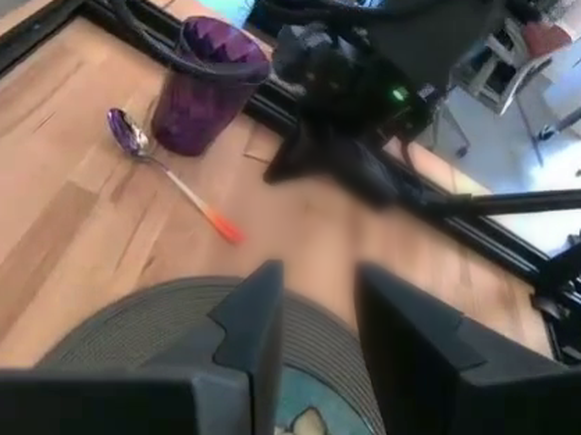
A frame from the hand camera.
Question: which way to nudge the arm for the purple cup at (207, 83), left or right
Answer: left

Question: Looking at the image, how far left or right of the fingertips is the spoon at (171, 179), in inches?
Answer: 4.8 inches left

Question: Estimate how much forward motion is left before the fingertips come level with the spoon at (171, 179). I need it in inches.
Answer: approx. 12.6 inches

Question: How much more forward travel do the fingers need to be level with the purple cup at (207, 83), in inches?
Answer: approx. 12.1 inches

